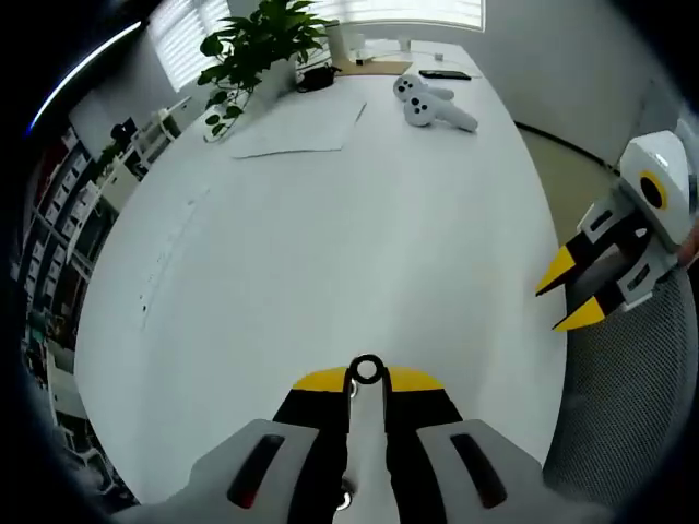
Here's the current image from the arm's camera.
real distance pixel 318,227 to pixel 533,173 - 34 centimeters
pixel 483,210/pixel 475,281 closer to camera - pixel 475,281
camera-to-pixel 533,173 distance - 27 centimeters
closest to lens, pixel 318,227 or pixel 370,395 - pixel 370,395
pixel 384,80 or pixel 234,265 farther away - pixel 384,80
